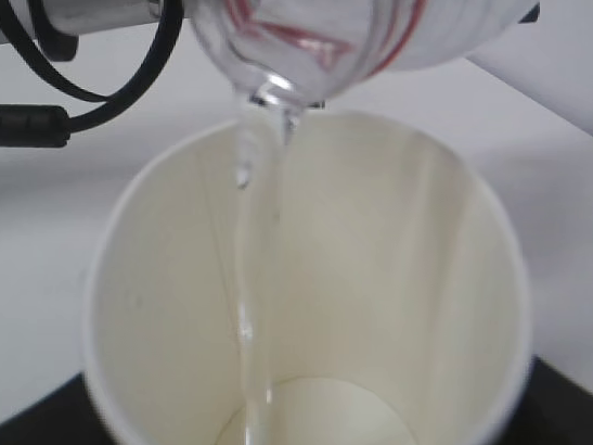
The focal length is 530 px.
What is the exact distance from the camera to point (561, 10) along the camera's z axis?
412 mm

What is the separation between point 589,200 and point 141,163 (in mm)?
315

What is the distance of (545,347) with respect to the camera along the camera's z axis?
0.836ft

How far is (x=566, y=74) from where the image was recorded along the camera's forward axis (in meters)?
0.425

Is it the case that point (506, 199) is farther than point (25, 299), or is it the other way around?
point (506, 199)

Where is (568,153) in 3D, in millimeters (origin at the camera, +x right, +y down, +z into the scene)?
(201, -51, 388)

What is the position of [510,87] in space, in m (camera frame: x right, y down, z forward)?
(0.194, -0.123, 0.477)

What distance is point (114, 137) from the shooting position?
43.6 centimetres

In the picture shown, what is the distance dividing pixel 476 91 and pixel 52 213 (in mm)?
359

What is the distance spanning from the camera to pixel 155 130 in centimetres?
44.3

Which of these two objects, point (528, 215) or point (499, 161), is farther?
point (499, 161)

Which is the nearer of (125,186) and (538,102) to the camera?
(125,186)

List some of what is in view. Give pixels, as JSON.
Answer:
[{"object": "cup", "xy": [314, 330]}]

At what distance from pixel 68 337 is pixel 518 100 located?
392 millimetres

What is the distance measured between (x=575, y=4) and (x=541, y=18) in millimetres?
36

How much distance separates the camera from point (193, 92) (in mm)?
497

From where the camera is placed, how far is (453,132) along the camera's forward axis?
0.417m

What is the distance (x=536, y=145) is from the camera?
397mm
